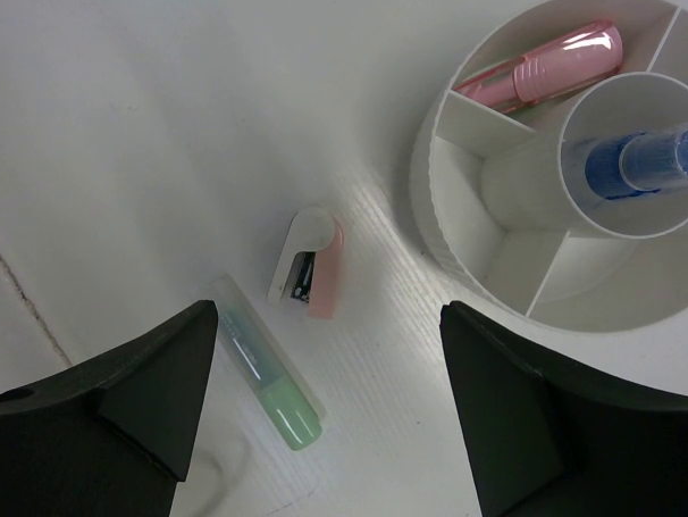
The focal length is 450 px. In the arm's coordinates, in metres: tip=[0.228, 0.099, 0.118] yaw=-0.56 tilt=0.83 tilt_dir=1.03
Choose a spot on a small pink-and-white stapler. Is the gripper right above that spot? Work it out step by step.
Small pink-and-white stapler: pixel (310, 261)
Going straight down, the gripper lands at: (334, 280)
Offset right in the image ≈ -0.014 m
Offset up in the image ≈ 0.011 m
Image right, in the arm's axes = (cos(yaw), sin(yaw)) = (cos(-0.56), sin(-0.56)) = (0.847, -0.531)
Image up, in the arm's axes = (-sin(yaw), cos(yaw)) = (0.531, 0.847)
Move = offset right × image right + offset up × image up = -0.014 × (0.847, -0.531) + 0.011 × (0.531, 0.847) = (-0.006, 0.017) m
New position = tip + move = (0.228, 0.099) + (-0.006, 0.017) = (0.222, 0.116) m
Distance to move = √((-0.006)² + 0.017²) = 0.018 m
Lined up (within 0.02 m)? 0.018 < 0.02, so yes
